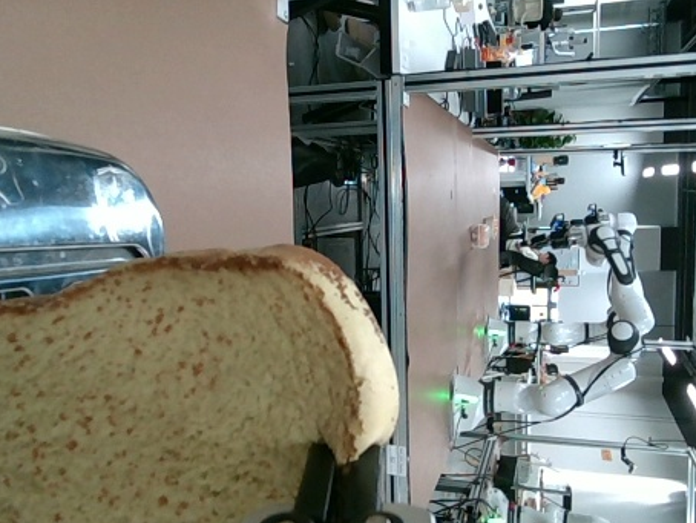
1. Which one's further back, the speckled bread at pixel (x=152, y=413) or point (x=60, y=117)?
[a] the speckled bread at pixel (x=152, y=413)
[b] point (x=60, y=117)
b
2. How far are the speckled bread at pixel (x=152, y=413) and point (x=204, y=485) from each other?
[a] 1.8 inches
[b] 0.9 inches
b
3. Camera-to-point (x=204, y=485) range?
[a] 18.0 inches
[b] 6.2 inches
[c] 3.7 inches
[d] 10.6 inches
b
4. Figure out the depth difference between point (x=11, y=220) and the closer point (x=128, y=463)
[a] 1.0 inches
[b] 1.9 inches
b
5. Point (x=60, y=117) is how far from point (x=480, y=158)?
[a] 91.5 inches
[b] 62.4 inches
a
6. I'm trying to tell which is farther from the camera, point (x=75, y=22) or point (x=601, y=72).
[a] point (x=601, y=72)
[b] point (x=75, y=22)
a
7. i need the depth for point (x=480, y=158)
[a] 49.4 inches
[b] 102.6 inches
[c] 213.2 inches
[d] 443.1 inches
b
